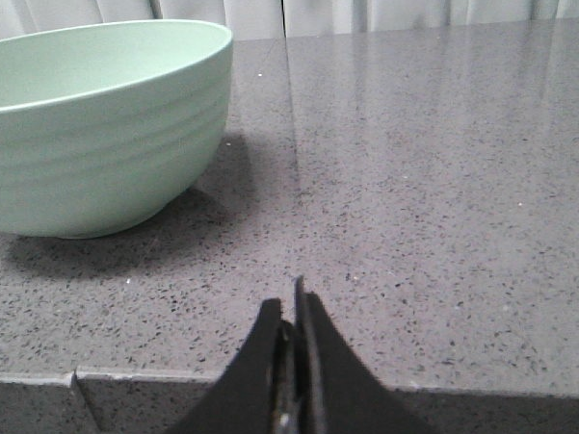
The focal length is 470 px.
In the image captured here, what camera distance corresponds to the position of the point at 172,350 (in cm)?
20.5

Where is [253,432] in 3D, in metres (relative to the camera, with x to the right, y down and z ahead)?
(-0.005, 0.029, 0.064)

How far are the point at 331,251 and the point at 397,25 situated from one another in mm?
557

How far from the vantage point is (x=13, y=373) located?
0.662 ft

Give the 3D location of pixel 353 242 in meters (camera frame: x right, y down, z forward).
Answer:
(0.035, 0.014, 0.260)

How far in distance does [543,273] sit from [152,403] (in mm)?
185

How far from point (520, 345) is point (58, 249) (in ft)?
0.799

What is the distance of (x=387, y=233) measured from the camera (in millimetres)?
264

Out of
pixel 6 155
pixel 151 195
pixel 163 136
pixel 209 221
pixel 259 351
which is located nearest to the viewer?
pixel 259 351

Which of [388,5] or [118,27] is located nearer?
[118,27]

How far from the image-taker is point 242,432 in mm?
64

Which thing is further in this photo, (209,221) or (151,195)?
(209,221)

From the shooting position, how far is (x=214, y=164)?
361 millimetres

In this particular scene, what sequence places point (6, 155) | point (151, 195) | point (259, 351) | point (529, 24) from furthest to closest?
point (529, 24), point (151, 195), point (6, 155), point (259, 351)

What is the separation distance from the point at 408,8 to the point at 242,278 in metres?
0.591

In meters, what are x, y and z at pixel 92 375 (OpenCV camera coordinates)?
(-0.081, 0.065, 0.198)

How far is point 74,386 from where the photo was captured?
0.198 metres

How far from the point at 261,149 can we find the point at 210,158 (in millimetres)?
99

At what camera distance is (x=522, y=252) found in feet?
0.789

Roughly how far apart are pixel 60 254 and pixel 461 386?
0.219m

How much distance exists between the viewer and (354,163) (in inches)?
13.43

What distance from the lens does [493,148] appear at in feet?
1.120

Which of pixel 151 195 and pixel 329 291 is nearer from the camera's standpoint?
pixel 329 291
